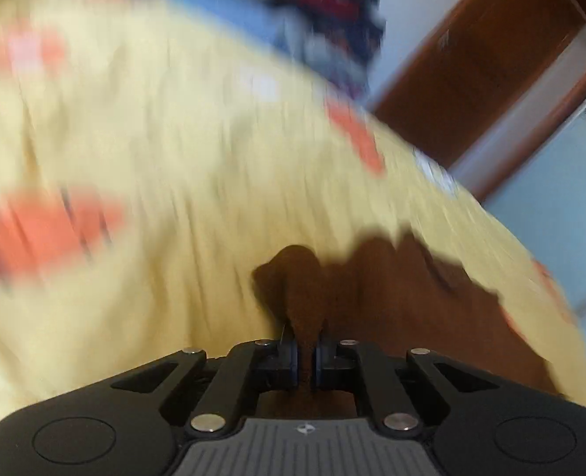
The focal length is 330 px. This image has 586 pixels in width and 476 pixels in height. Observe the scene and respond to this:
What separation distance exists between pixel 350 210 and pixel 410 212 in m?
0.104

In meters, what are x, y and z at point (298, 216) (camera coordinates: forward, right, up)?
(0.217, 0.004, 0.014)

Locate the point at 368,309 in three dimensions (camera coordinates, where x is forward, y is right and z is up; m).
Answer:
(0.186, 0.044, -0.042)

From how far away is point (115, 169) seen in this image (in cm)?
15.5

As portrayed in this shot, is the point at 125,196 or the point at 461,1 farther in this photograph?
the point at 461,1

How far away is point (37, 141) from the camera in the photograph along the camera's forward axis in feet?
0.438

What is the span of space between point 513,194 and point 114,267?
1495mm

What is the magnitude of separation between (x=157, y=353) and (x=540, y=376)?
15.01 inches

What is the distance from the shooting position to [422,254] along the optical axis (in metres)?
0.268

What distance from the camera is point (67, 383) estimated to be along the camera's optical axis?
0.281ft

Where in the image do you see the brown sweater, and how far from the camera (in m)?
(398, 288), 0.211 m

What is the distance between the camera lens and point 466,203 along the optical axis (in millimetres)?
486

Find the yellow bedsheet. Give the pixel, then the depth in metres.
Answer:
(134, 152), 0.170 metres

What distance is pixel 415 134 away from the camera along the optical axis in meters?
2.207

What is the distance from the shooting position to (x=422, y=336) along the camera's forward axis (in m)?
0.193

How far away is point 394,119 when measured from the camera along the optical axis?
2.139 metres

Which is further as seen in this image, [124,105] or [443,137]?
[443,137]

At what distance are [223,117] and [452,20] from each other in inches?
86.43

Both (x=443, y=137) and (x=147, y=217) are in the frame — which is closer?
(x=147, y=217)
